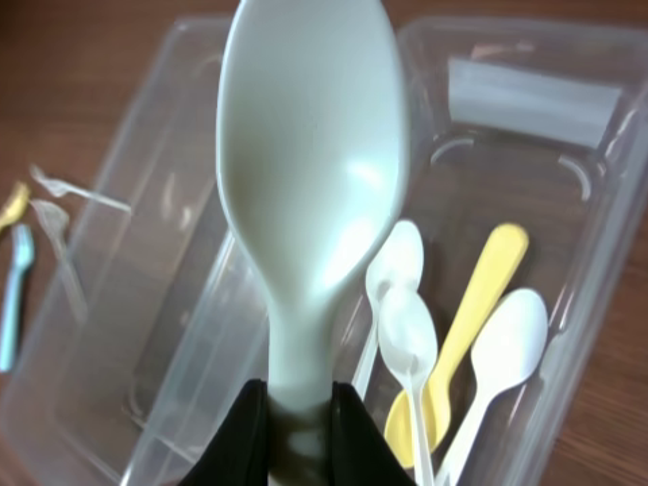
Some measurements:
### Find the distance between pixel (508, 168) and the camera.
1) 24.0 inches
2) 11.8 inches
2) 11.8 inches

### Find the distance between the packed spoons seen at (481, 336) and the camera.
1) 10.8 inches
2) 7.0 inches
1) 10.8 inches

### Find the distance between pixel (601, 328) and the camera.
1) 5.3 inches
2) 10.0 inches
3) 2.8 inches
2) 10.0 inches

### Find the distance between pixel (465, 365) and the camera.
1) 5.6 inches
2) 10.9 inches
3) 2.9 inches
2) 10.9 inches

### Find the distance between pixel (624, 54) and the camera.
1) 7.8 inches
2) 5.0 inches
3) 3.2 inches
1) 7.8 inches

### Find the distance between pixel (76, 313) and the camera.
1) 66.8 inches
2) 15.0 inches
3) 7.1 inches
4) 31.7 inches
2) 15.0 inches

